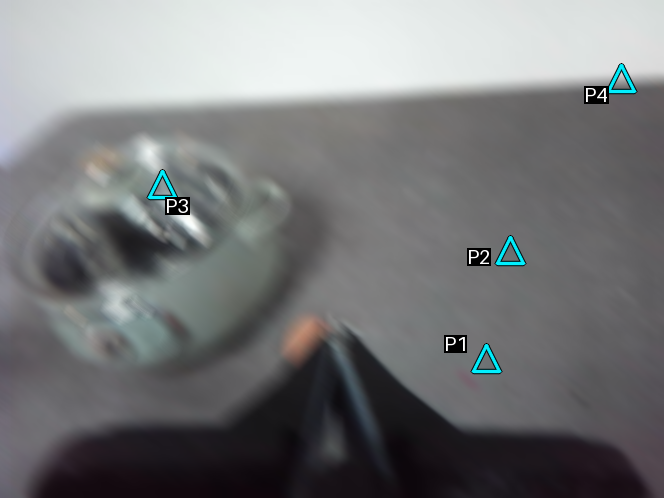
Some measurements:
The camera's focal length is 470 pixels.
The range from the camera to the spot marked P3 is 0.520 m.
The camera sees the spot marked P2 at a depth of 0.501 m.
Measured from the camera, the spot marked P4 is 0.677 m away.
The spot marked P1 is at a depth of 0.422 m.
